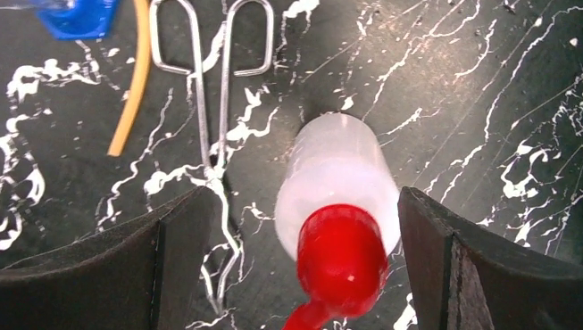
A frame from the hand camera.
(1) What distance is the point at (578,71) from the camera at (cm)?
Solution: 22.9 centimeters from the camera.
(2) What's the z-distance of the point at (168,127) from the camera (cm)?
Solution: About 27.0 centimeters from the camera.
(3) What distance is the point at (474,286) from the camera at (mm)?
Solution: Somewhere near 75 millimeters.
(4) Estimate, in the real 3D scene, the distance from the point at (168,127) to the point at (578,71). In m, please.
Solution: It comes to 0.273 meters.
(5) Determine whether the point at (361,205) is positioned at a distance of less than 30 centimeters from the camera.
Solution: yes
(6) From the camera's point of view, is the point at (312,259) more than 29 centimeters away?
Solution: no
